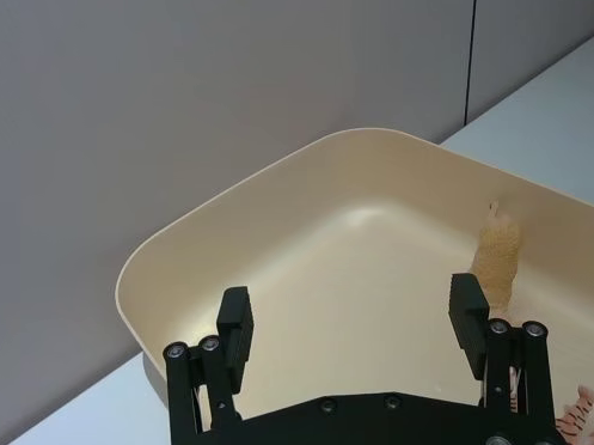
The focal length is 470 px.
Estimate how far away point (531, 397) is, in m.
0.132
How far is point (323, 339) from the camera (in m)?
0.313
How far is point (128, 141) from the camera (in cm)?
26.6
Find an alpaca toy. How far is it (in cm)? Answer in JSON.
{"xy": [495, 263], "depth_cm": 29.1}
